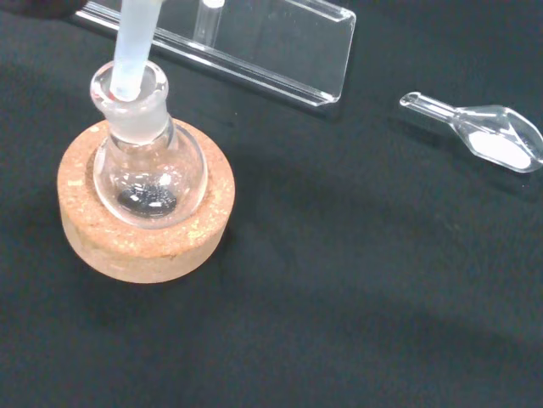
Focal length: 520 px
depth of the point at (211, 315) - 9.6 in.
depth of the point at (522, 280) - 12.2 in.
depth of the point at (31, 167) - 10.0 in.
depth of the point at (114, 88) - 7.1 in.
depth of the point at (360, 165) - 12.6 in.
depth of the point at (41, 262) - 9.2 in.
